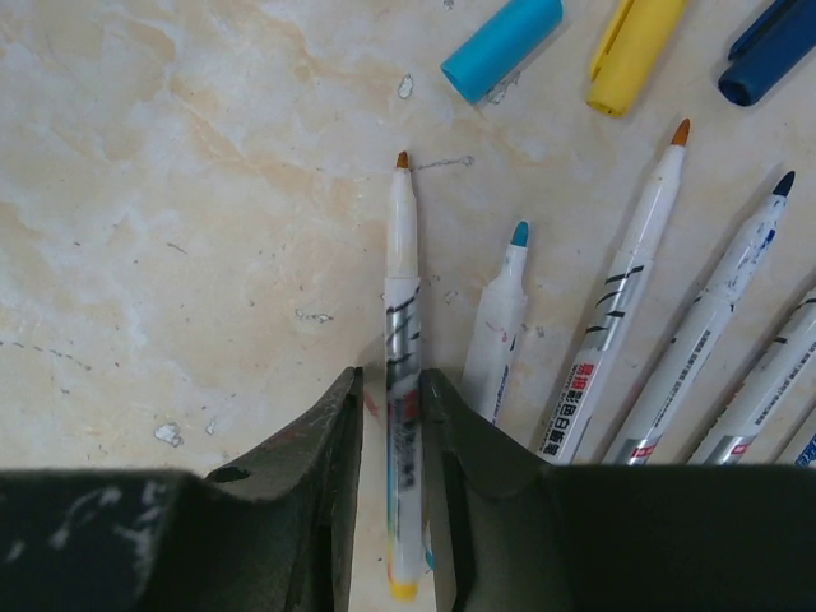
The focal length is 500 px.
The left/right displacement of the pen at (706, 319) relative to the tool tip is 3.3 inches to the right.
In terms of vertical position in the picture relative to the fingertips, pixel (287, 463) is further down.
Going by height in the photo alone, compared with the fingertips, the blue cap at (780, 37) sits higher.
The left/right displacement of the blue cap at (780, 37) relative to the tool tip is 3.6 inches to the right.
